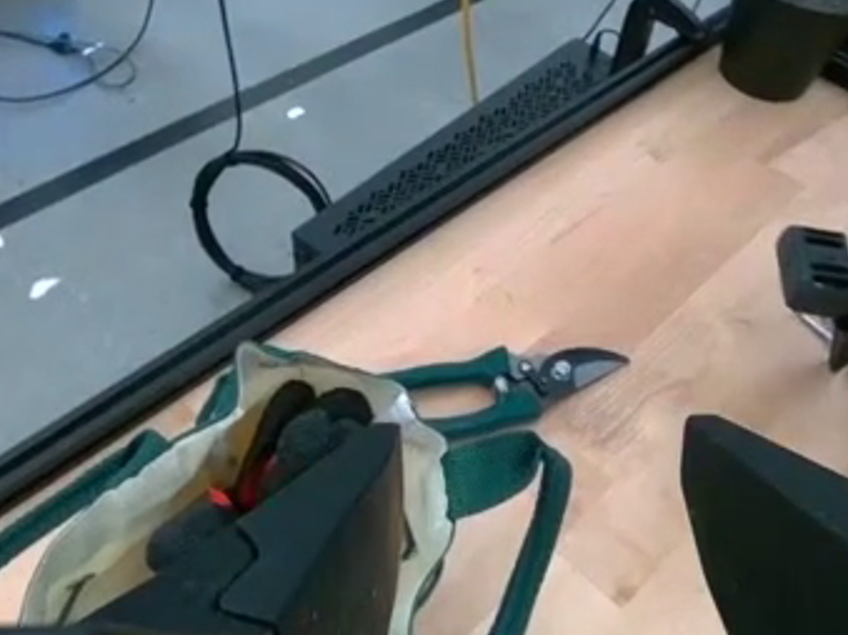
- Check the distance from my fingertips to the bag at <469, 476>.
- 19.5 cm from the fingertips.
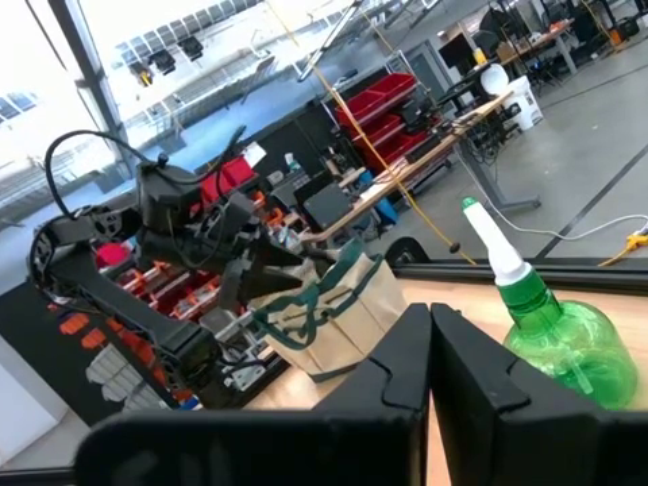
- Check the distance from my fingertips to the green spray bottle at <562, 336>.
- 23.4 cm from the fingertips.
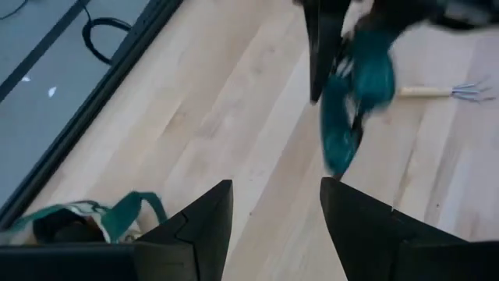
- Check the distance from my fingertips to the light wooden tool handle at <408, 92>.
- 42.8 cm from the fingertips.
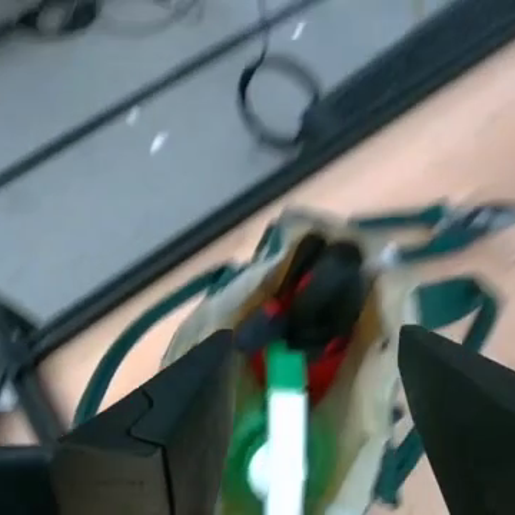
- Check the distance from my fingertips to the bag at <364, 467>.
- 14.5 cm from the fingertips.
